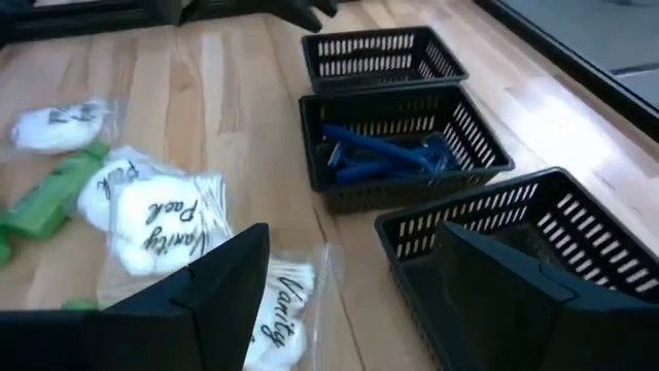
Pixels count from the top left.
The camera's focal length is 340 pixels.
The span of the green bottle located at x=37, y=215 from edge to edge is 3 centimetres.
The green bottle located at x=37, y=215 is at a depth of 26 centimetres.
